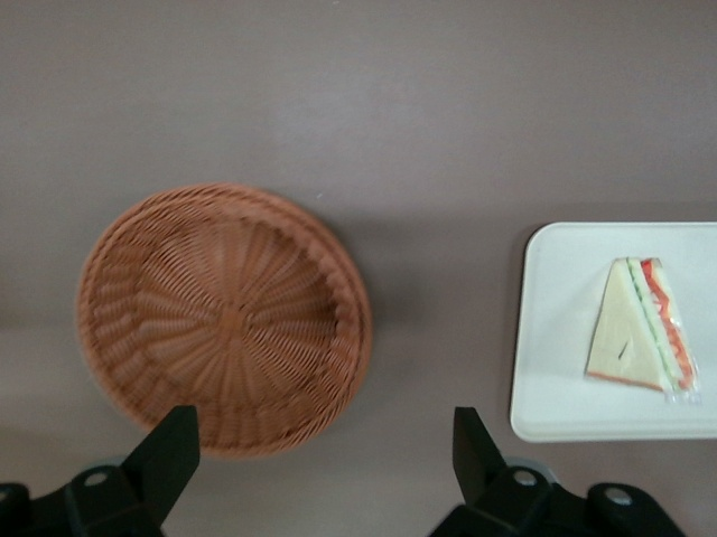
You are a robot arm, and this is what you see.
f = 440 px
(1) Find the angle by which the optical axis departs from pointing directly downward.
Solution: 13 deg
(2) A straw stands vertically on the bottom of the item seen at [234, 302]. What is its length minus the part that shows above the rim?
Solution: 5 cm
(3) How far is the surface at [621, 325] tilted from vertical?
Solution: 88 deg
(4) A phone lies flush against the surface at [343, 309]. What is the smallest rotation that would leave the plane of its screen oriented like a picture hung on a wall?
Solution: 31 deg
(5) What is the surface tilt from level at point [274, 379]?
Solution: 5 deg
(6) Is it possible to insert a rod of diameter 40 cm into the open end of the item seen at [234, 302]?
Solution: No
